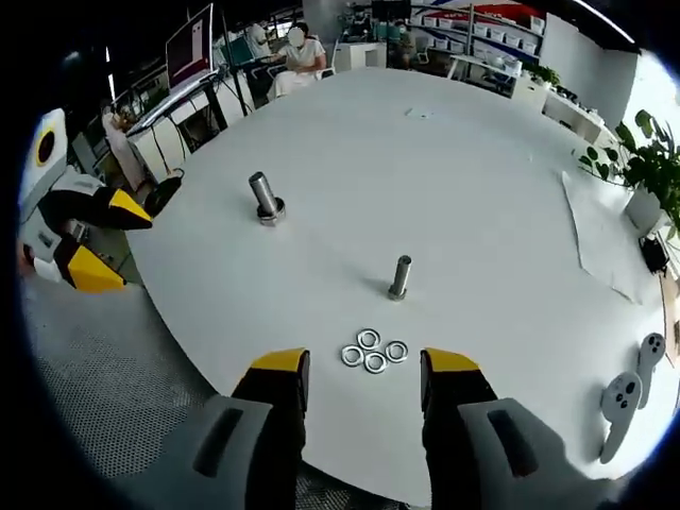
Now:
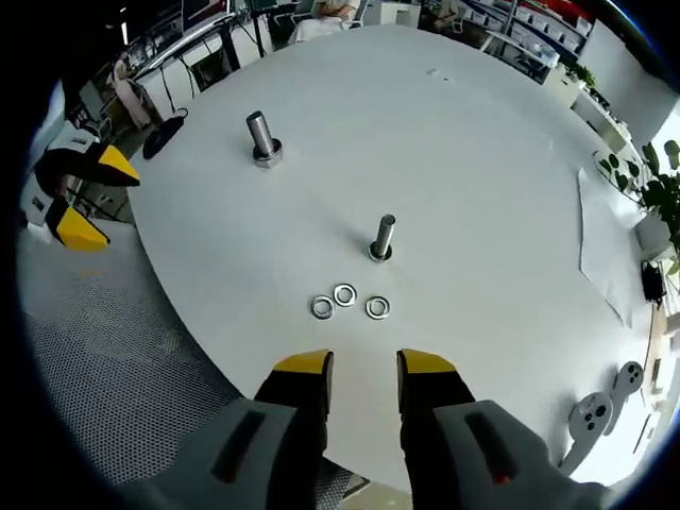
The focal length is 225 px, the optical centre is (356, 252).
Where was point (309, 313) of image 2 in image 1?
[340, 363]
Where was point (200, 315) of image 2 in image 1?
[222, 373]
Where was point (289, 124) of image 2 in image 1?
[287, 180]
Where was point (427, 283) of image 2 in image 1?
[445, 313]
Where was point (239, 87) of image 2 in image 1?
[232, 147]
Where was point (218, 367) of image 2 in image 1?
hidden
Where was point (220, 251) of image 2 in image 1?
[237, 310]
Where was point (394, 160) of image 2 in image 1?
[393, 204]
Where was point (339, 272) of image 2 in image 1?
[359, 317]
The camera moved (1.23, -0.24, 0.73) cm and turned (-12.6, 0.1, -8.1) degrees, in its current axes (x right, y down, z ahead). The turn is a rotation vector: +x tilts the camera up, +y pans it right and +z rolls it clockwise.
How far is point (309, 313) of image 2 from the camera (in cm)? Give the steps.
Match in image 1: (340, 363)
Lens distortion: too large to triangulate
Estimated depth ≈ 17.6 cm
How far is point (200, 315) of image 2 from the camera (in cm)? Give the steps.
Match in image 1: (222, 373)
Lens distortion: too large to triangulate
Estimated depth ≈ 17.1 cm
